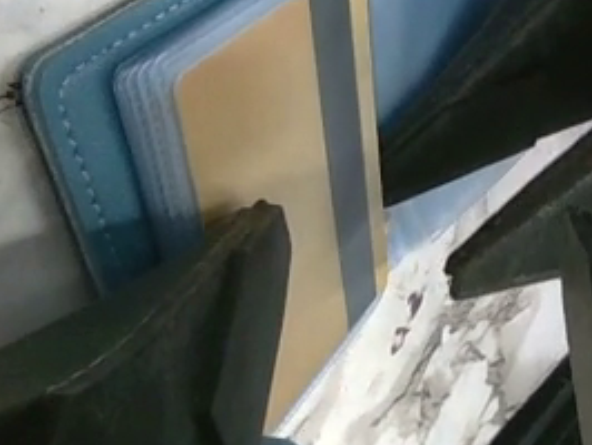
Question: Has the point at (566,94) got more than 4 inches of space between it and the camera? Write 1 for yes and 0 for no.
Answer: 1

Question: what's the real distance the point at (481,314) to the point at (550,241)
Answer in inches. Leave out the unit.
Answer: 5.3

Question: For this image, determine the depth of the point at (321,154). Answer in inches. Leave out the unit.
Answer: 6.8

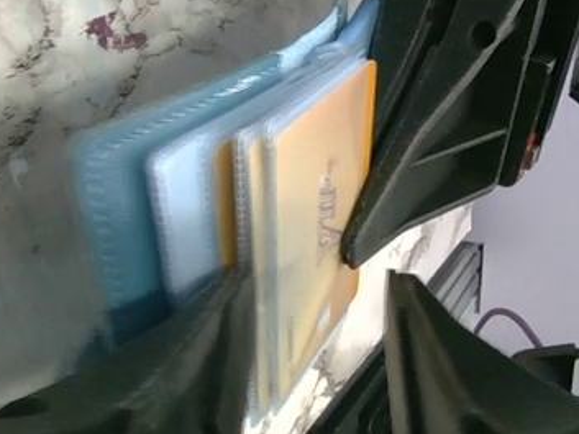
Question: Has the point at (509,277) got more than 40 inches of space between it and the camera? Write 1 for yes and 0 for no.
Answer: 0

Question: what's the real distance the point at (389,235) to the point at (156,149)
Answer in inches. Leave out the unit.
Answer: 4.3

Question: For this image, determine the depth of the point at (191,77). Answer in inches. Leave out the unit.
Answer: 8.8

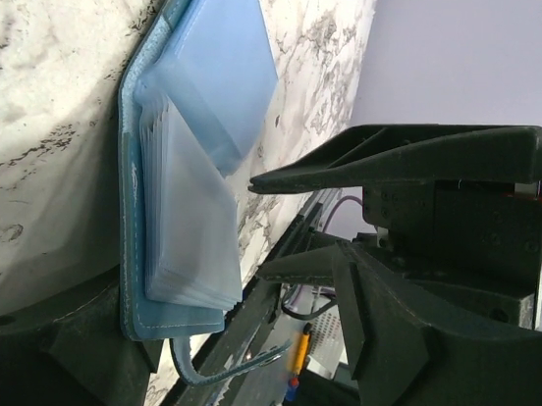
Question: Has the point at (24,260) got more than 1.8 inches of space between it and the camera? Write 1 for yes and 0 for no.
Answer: 1

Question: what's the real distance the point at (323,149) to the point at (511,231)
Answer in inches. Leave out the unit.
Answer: 3.9

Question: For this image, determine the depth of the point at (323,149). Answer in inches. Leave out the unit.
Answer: 8.4

